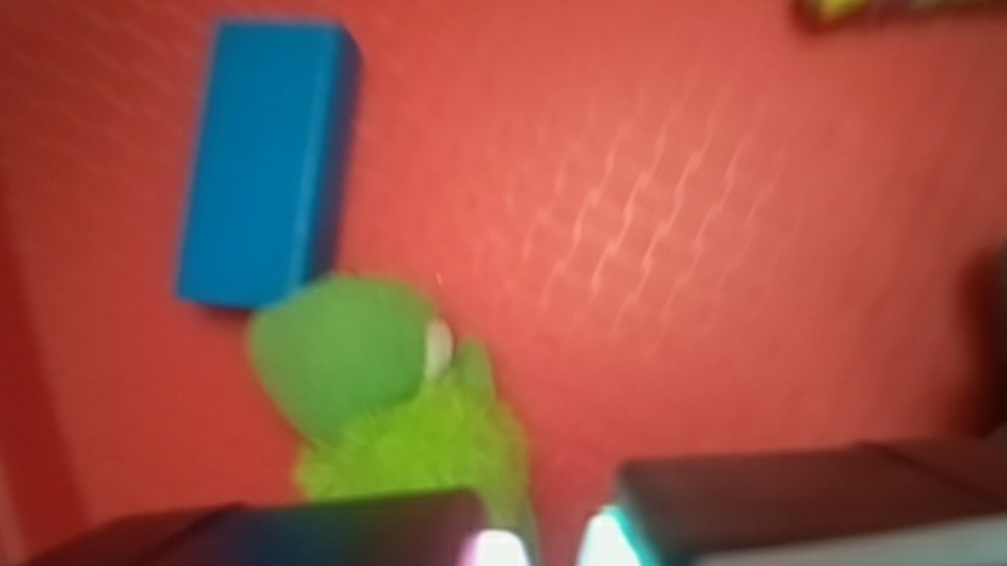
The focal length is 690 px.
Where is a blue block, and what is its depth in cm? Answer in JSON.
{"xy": [264, 199], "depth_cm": 14.1}
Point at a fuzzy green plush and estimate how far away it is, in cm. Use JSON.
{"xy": [395, 408], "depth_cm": 12.2}
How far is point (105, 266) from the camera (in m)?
0.155
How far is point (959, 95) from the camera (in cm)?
15.2
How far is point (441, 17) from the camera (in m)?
0.157
